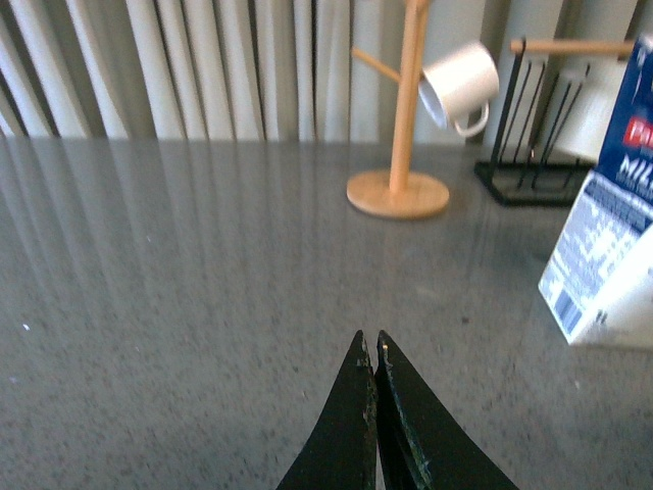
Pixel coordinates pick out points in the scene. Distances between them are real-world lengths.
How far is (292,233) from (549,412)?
0.928 feet

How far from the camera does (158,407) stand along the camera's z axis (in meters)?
0.248

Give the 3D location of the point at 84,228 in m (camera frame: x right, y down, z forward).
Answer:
(-0.262, -0.025, 0.436)

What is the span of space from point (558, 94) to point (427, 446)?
50.2 centimetres

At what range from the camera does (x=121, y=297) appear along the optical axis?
1.108 feet

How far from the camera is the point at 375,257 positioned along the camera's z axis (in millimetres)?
399

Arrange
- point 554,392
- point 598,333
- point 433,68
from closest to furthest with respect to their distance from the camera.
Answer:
1. point 554,392
2. point 598,333
3. point 433,68

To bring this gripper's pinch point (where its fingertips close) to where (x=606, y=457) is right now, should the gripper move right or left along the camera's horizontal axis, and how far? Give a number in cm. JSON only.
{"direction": "right", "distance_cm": 14.9}

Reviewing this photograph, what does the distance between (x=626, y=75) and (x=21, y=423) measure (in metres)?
0.429

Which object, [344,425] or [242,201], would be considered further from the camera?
[242,201]

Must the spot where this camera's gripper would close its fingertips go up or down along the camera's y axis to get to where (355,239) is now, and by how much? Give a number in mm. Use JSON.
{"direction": "up", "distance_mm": 34}

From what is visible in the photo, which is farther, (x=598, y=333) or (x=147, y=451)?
(x=598, y=333)

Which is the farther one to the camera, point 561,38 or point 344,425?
point 561,38

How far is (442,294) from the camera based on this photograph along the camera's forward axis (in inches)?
13.81

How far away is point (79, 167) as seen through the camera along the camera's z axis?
584 mm

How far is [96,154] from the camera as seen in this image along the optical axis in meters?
0.627

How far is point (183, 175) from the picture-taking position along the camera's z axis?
1.866 feet

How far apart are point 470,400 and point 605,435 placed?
7.8 centimetres

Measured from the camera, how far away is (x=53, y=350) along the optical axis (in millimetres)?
284

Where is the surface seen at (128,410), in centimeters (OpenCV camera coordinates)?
(-12.1, 9.7, 24.5)

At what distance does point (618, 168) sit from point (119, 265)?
41.0cm

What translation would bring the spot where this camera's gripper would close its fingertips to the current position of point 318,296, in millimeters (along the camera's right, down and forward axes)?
(-16, 17, 244)

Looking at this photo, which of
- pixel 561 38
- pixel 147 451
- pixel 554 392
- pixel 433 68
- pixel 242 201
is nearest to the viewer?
pixel 147 451

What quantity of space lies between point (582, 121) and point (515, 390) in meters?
0.338

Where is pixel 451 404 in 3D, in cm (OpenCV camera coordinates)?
(7.8, 9.7, 25.5)

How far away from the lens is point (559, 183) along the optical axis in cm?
55.7

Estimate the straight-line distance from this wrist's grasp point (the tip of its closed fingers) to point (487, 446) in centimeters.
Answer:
17.9
